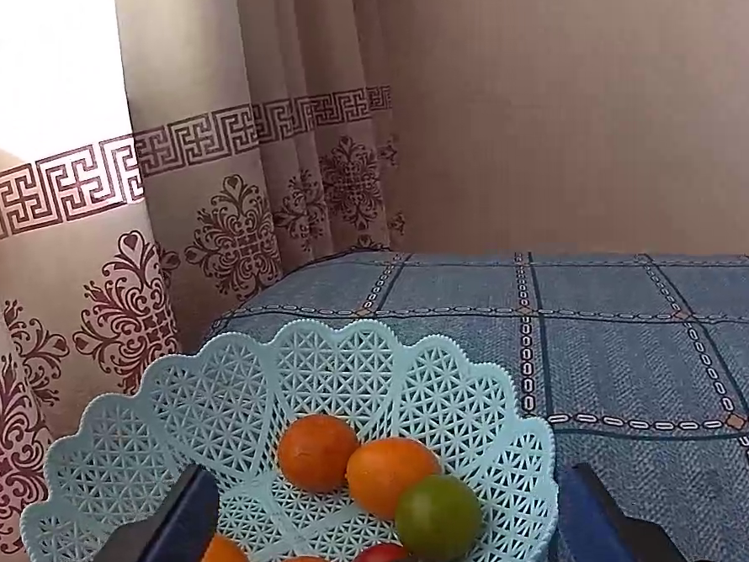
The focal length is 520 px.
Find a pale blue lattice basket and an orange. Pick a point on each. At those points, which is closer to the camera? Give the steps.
Pale blue lattice basket: at (219, 405), depth: about 26.9 cm
Orange: at (387, 466), depth: about 21.1 cm
Comparison: 21.1 < 26.9
Answer: orange
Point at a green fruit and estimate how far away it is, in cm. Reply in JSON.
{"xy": [438, 515], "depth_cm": 17.7}
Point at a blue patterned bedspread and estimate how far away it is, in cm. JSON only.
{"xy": [719, 389], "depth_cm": 27.1}
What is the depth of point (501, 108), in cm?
98.6
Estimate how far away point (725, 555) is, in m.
0.175
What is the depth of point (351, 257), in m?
0.564
